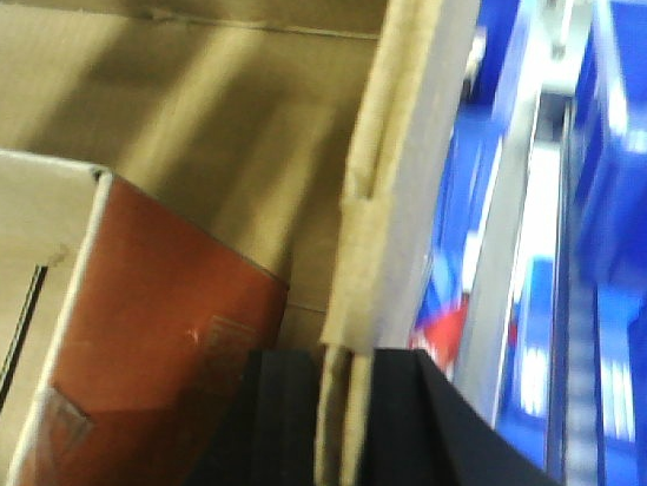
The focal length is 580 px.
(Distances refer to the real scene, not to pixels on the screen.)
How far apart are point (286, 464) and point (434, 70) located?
0.079m

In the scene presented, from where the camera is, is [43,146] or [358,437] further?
[43,146]

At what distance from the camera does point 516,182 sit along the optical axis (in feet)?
2.107

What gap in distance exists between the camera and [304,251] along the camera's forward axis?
297 mm

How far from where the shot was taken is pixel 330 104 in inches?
12.34

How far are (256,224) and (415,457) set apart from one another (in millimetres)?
229

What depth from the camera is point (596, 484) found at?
1.409 ft

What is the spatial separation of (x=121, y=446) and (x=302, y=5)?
251mm

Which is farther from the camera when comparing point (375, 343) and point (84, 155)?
point (84, 155)

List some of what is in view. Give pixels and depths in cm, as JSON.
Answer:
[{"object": "cardboard wall", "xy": [400, 148], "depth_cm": 9.6}]

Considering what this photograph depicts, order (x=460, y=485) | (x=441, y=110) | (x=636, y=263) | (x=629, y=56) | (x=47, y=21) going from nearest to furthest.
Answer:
(x=460, y=485) < (x=441, y=110) < (x=47, y=21) < (x=636, y=263) < (x=629, y=56)

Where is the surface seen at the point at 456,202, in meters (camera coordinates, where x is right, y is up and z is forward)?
(0.137, 0.042, 0.594)

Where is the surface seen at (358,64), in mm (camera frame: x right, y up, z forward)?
(20, 101, 327)

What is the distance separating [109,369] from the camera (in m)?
0.149

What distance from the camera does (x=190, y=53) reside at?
324mm

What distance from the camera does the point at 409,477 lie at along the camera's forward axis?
0.080 m

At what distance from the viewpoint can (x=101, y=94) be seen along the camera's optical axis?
1.074 feet

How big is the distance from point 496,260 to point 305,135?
318mm
